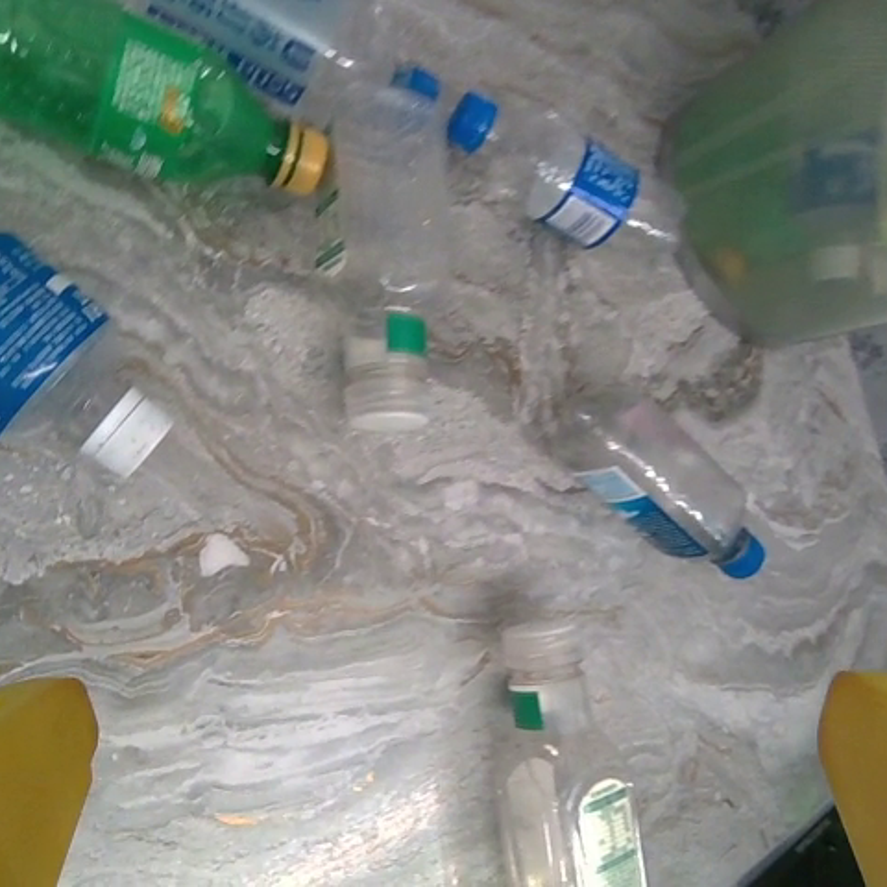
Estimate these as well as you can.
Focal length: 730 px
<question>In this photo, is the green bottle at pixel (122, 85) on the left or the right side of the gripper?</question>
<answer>Left.</answer>
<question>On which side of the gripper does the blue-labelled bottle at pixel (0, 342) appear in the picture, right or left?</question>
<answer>Left.</answer>
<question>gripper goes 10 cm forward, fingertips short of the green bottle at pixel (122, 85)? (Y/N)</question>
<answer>Y.</answer>
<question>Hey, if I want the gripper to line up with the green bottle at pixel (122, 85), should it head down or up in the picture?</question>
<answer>Up.</answer>
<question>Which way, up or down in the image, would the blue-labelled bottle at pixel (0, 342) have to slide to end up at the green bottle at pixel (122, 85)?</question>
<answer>Up.</answer>
